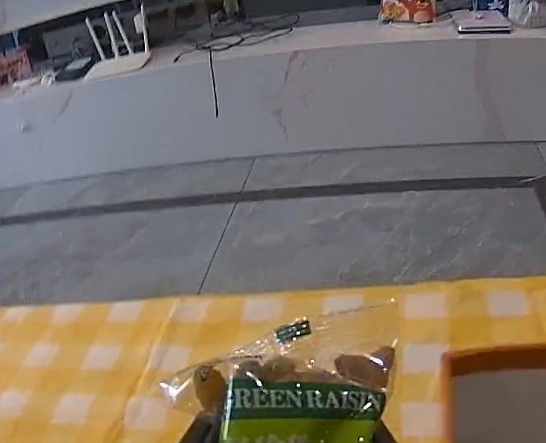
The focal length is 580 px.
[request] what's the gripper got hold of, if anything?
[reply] a clear and green packet of raisins
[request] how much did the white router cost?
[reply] Can't tell the router's price from a photo.
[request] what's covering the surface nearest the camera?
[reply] It's covered with a yellow and white checked cloth.
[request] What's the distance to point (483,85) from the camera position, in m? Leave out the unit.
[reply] 1.40
